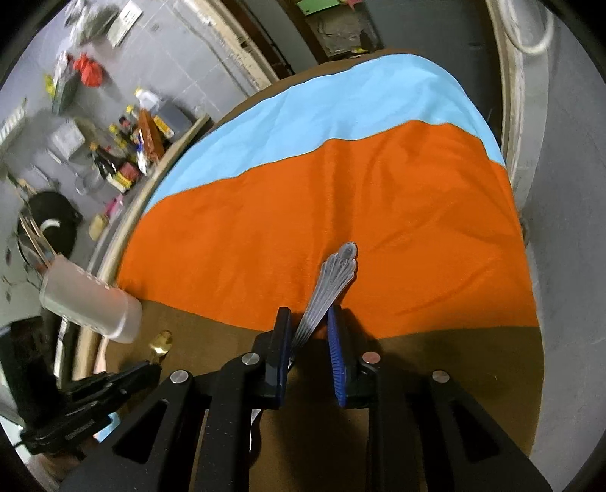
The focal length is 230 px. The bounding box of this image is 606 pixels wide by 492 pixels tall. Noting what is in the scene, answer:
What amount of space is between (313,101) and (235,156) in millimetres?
113

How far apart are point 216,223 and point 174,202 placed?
0.398ft

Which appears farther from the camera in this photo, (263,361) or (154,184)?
(154,184)

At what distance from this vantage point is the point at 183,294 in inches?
7.21

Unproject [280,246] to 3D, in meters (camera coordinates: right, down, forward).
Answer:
(-0.016, -0.006, 0.156)

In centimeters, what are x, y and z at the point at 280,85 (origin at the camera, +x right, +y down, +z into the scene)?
(-3.7, -26.1, 28.7)

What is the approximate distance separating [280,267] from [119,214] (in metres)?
0.921

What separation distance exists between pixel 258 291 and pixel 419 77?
0.248 m

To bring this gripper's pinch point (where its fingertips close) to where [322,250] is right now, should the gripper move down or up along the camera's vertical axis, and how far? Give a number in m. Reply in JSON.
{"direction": "up", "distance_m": 0.039}

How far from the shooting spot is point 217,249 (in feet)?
0.616

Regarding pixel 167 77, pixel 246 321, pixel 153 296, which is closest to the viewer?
pixel 246 321

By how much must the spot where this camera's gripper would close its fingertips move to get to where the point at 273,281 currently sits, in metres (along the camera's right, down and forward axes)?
(-0.021, -0.020, 0.016)

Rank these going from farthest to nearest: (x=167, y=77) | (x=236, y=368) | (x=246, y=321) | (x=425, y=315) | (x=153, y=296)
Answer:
(x=167, y=77)
(x=153, y=296)
(x=246, y=321)
(x=425, y=315)
(x=236, y=368)

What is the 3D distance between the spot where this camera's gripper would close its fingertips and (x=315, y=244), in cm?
4.6

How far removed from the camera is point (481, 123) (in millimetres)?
143

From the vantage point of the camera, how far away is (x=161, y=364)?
0.514 ft

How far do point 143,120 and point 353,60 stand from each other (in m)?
0.668

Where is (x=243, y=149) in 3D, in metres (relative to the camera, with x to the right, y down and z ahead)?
(-0.074, -0.128, 0.255)

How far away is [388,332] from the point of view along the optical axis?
99mm

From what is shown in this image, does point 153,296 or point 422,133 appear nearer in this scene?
point 422,133

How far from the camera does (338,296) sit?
118 mm

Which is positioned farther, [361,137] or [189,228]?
[189,228]

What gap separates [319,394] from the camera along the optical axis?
0.097 m

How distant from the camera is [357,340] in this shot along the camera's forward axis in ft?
0.292

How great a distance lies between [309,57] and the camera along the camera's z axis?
4.146 ft

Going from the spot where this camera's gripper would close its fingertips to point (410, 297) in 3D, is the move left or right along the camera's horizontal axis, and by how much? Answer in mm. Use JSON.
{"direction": "right", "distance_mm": 50}

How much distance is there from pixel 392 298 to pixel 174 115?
790 millimetres
